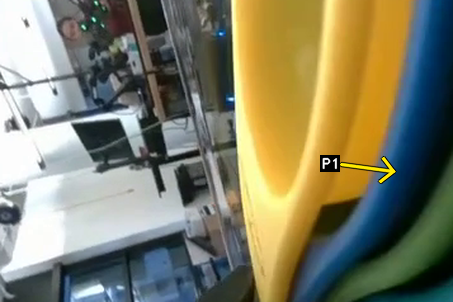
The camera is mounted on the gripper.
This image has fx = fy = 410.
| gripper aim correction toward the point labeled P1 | right: 0.003m; up: 0.043m |
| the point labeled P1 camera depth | 0.048m |
